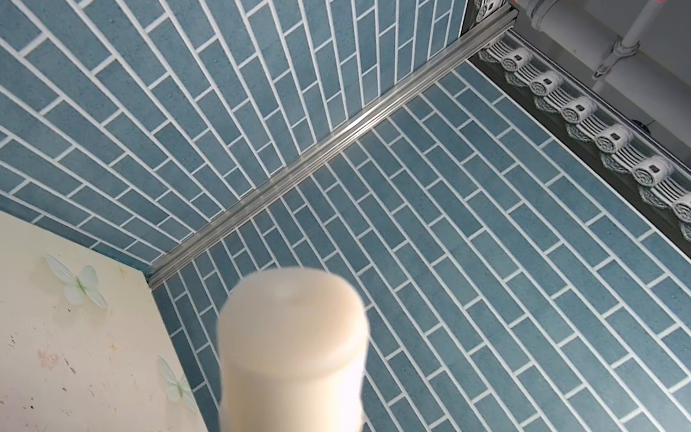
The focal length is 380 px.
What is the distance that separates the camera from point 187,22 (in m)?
0.480

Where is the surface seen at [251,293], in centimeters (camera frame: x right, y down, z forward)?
(-1.7, 1.3, 6.5)

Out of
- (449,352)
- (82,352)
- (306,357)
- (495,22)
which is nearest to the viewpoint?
(306,357)

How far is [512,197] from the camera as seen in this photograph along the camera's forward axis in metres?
0.782

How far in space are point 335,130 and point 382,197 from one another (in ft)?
0.567

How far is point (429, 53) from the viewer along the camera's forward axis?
867mm

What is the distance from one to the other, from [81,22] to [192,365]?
1.928 feet

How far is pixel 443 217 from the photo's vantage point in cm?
78.1

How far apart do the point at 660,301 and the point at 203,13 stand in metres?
0.808

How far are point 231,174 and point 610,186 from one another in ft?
2.284

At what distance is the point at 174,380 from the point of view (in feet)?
2.028

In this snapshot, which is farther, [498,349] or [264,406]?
[498,349]

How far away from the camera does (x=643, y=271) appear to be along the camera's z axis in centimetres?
71.4

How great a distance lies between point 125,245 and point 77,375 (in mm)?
318

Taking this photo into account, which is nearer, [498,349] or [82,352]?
[82,352]

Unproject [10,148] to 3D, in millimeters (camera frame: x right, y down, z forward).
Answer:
(-430, -83, 434)

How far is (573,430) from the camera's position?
635 millimetres

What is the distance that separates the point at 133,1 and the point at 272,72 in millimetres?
237

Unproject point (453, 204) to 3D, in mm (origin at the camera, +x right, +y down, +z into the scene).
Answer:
(204, -14, 789)

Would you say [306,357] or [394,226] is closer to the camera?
[306,357]

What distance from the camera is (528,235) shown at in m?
0.753

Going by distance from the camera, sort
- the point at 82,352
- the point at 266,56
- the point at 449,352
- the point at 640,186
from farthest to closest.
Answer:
the point at 640,186
the point at 449,352
the point at 266,56
the point at 82,352

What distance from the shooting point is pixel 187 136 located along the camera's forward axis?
0.605 meters
